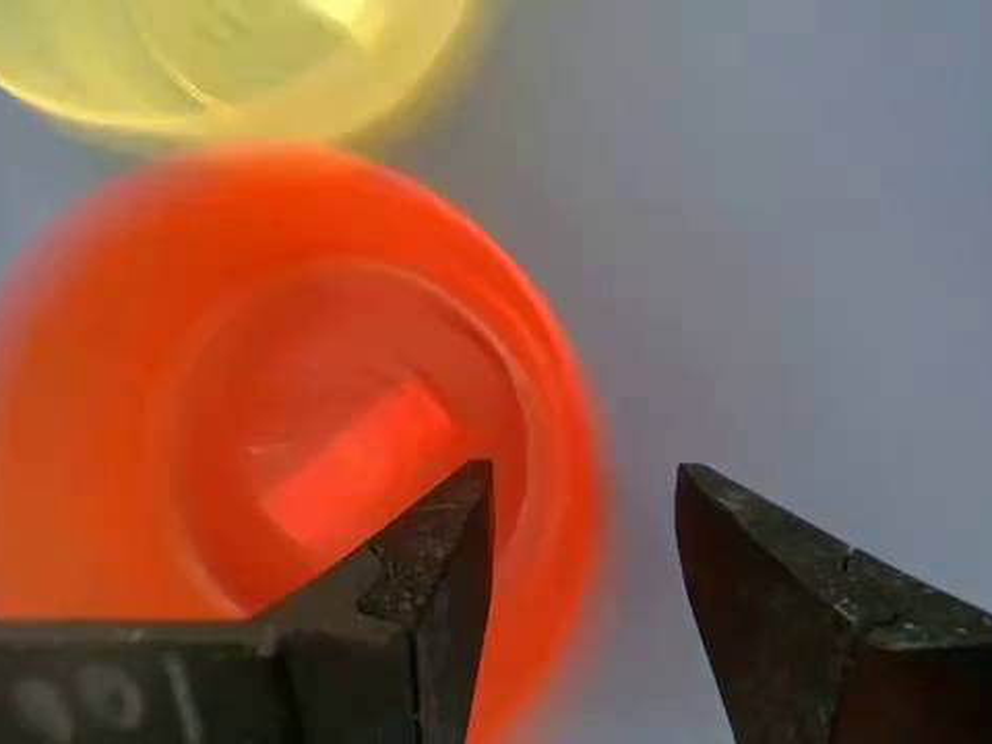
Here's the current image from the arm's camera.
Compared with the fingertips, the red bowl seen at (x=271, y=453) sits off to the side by 2.7 in left.
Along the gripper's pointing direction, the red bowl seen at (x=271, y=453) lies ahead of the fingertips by 1.6 in.
